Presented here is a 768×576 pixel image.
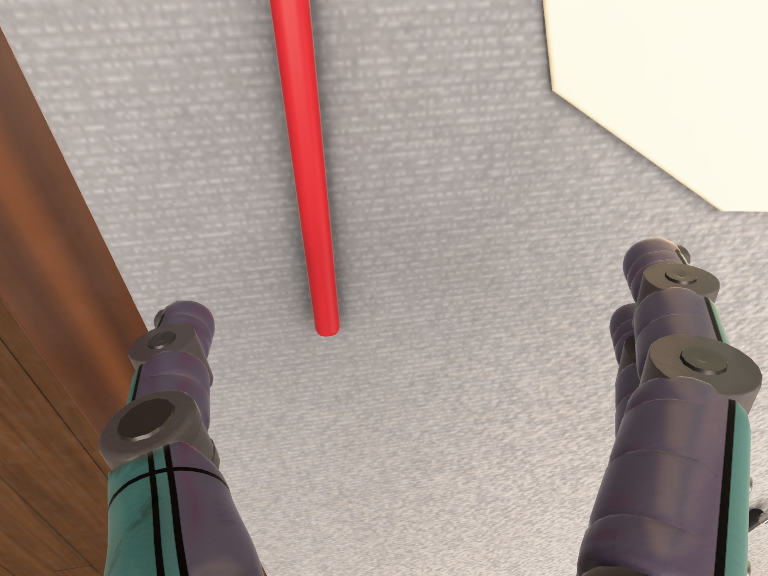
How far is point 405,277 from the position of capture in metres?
0.170

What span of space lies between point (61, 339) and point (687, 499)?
20.7cm

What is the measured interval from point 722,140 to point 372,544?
0.988 ft

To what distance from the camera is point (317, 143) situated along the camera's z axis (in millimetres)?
127

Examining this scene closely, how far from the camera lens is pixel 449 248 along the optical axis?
0.165m

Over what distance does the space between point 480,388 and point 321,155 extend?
14.3 cm

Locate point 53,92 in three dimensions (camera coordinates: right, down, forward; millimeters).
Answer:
(-90, -53, 118)

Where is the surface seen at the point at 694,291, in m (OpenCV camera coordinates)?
(0.048, 0.001, 0.067)

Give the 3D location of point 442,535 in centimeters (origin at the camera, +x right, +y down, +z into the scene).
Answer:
(4.2, 17.6, 30.6)

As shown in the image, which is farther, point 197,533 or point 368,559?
point 368,559

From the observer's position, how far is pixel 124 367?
0.610ft

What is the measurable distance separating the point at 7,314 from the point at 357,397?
46.41 inches

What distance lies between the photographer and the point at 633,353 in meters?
0.078

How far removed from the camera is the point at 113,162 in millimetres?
130

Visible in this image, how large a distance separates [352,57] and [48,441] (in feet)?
5.232

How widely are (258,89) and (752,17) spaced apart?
148mm

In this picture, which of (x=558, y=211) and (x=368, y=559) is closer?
(x=558, y=211)

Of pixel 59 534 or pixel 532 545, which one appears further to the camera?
pixel 59 534

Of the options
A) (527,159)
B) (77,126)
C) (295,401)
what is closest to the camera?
(77,126)

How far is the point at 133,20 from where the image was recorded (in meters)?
0.111

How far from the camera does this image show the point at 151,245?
0.148 m

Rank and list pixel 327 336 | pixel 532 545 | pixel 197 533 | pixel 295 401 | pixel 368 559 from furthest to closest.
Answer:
pixel 532 545
pixel 368 559
pixel 295 401
pixel 327 336
pixel 197 533

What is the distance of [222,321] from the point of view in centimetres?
17.0
